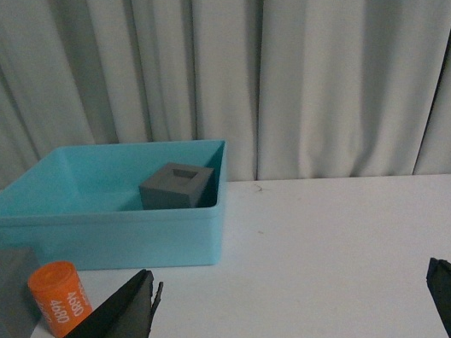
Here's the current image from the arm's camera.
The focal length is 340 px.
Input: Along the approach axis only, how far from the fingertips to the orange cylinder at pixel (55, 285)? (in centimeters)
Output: 18.1 centimeters
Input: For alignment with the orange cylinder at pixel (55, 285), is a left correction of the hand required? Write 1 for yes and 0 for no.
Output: 1
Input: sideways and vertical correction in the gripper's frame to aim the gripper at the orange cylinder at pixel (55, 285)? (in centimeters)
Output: left by 21.2 centimeters / down by 18.7 centimeters
